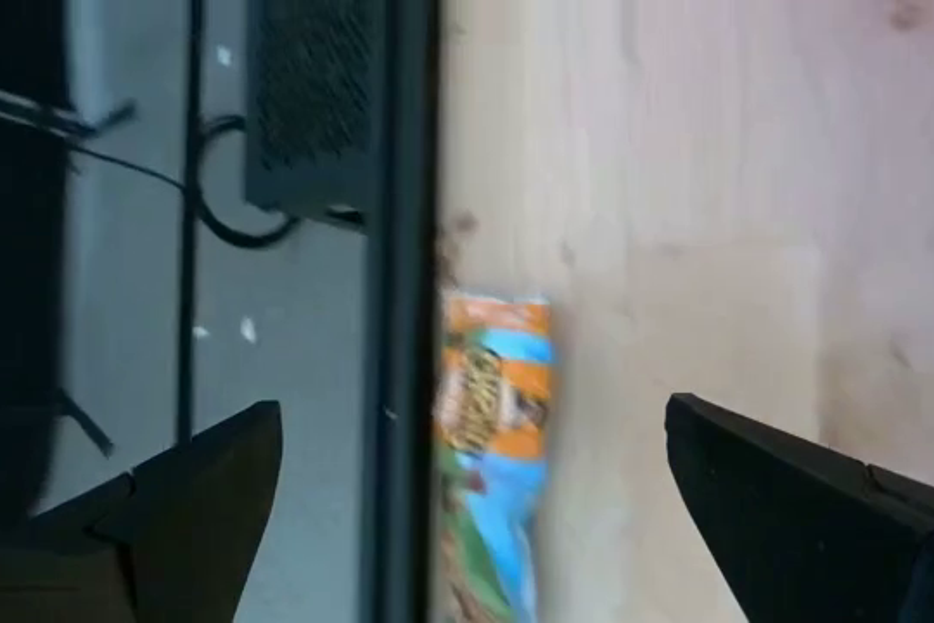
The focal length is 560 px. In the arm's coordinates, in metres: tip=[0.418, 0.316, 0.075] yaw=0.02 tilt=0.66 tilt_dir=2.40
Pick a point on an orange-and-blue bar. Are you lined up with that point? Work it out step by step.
Orange-and-blue bar: at (492, 416)
Going straight down, the gripper lands at: (557, 399)
Error right in the image ≈ -0.017 m
Error up in the image ≈ -0.005 m
Image right, in the arm's axes = (cos(yaw), sin(yaw)) = (cos(0.02), sin(0.02)) = (1.000, 0.020)
Image up, in the arm's axes = (-sin(yaw), cos(yaw)) = (-0.020, 1.000)
Move = error right × image right + error up × image up = -0.017 × (1.000, 0.020) + (-0.005) × (-0.020, 1.000) = (-0.017, -0.005) m
Target = tip + move = (0.418, 0.316) + (-0.017, -0.005) = (0.401, 0.311) m
Length of the move = √((-0.017)² + (-0.005)²) = 0.018 m
Lined up (within 0.02 m)? 0.018 < 0.02, so yes
